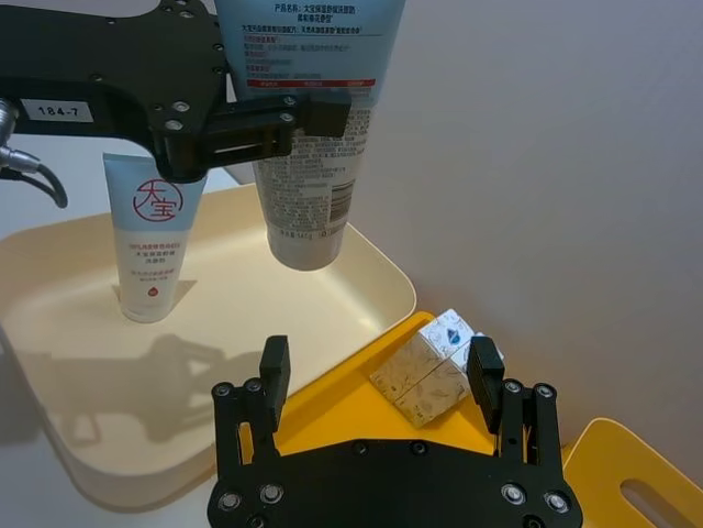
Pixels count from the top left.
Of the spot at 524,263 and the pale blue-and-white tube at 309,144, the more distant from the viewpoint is the spot at 524,263.
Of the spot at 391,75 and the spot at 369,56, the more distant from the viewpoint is the spot at 391,75.
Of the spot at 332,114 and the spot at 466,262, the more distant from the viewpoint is the spot at 466,262.
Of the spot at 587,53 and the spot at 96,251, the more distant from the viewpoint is the spot at 96,251.
